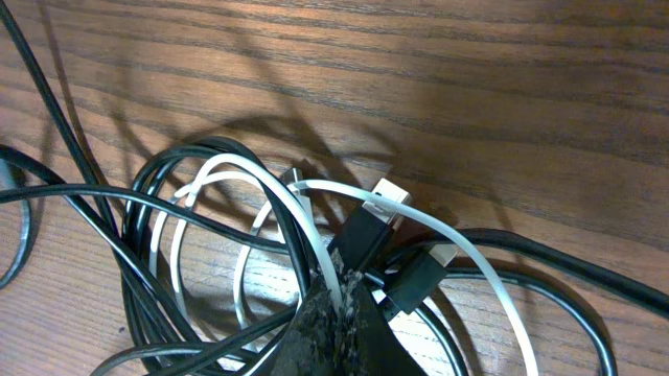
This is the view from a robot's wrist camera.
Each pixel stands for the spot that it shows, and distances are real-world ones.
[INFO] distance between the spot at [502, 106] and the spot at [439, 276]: 6 centimetres
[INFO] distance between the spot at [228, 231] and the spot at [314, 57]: 7 centimetres
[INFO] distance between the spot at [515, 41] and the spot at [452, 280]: 8 centimetres
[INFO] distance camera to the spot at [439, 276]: 11 centimetres
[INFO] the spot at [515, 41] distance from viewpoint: 11 centimetres
